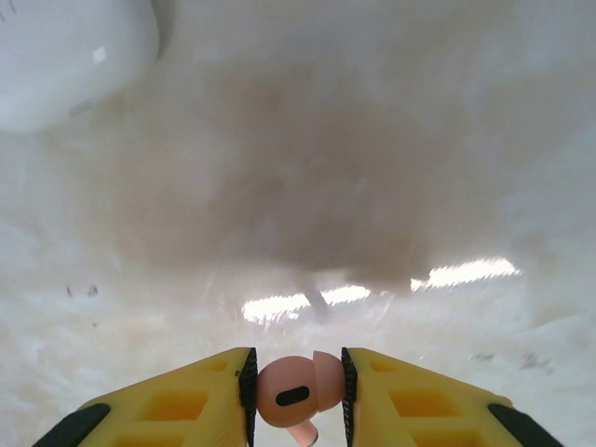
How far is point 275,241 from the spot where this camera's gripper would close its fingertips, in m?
0.039

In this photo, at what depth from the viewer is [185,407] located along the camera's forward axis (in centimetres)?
7.0

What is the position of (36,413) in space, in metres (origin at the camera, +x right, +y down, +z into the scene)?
(-0.113, 0.080, 0.156)

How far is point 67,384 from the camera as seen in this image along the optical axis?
0.148m

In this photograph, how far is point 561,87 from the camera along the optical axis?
0.299 feet

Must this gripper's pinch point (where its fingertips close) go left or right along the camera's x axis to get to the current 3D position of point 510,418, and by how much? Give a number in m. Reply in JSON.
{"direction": "right", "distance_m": 0.034}

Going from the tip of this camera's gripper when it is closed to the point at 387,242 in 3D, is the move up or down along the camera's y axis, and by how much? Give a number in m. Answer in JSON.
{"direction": "up", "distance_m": 0.031}

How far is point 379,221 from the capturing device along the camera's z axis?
109mm

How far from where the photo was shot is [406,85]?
9.6 centimetres

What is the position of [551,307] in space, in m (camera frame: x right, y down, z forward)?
(0.077, 0.024, 0.109)

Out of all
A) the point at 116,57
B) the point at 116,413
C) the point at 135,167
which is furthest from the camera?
the point at 135,167

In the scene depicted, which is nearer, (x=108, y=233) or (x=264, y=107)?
(x=264, y=107)

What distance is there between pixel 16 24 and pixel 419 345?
5.55 inches

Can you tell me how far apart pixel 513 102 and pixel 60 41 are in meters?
0.113

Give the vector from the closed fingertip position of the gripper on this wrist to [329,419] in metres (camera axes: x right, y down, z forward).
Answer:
(0.011, 0.036, 0.041)

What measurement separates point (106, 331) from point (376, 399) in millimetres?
112

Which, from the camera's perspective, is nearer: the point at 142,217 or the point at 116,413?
the point at 116,413

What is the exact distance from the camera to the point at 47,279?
13.3 cm

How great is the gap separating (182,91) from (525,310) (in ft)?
0.399

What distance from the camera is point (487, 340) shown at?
116 mm

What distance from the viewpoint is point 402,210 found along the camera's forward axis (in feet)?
0.350

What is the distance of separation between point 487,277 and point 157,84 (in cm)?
11.3

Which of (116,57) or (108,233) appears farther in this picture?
(108,233)

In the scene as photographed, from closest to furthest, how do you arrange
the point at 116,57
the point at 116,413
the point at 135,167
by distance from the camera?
the point at 116,413, the point at 116,57, the point at 135,167

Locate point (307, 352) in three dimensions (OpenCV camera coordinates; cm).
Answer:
(0.3, 4.3, 12.7)

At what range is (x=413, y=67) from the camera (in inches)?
3.73

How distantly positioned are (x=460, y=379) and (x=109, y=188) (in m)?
0.132
